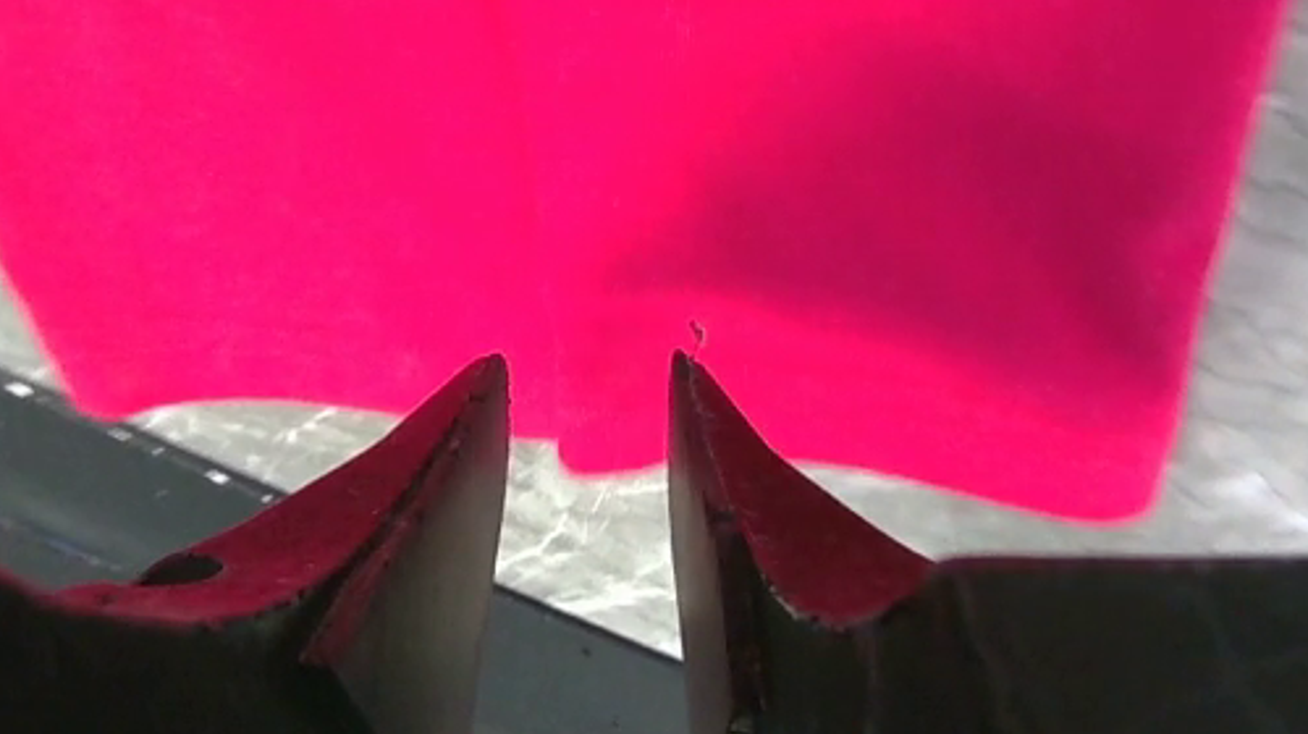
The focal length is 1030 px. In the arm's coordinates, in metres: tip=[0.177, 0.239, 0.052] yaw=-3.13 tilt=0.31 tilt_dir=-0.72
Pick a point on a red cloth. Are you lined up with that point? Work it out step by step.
Red cloth: pixel (376, 9)
Spot straight below the gripper: (637, 244)
Offset right in the image ≈ -0.043 m
Offset up in the image ≈ 0.037 m
Image right, in the arm's axes = (cos(yaw), sin(yaw)) = (cos(-3.13), sin(-3.13)) = (-1.000, -0.012)
Image up, in the arm's axes = (-sin(yaw), cos(yaw)) = (0.012, -1.000)
Move = offset right * image right + offset up * image up = -0.043 * (-1.000, -0.012) + 0.037 * (0.012, -1.000) = (0.043, -0.036) m
Goal = tip + move = (0.177, 0.239) + (0.043, -0.036) = (0.220, 0.203) m
Distance to move = sqrt(0.043^2 + (-0.036)^2) = 0.056 m
Lined up (within 0.02 m)? 0.056 >= 0.02, so no
